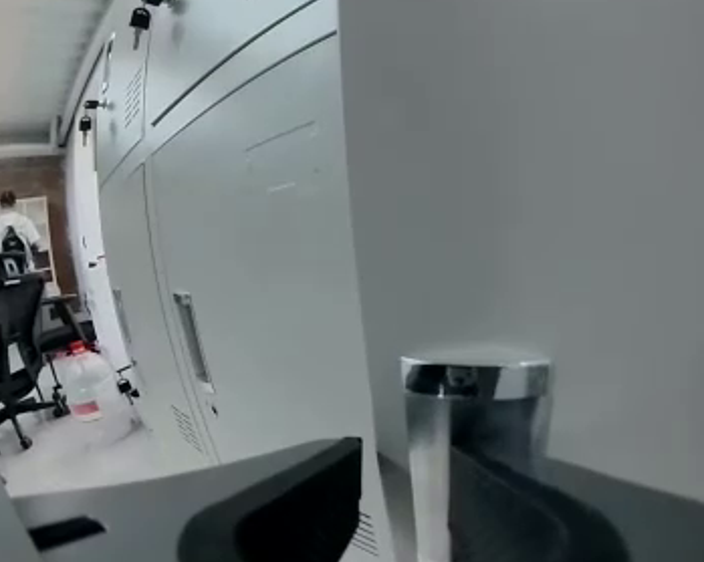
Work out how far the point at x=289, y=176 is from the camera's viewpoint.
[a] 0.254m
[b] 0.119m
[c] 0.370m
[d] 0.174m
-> d
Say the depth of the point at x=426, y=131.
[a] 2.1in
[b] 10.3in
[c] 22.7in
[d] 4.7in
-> d
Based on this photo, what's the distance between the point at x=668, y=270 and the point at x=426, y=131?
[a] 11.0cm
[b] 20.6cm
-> a
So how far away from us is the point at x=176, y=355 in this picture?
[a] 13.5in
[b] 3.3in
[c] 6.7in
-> a
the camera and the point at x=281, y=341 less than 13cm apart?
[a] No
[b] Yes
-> a
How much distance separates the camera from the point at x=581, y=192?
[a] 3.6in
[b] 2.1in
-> a
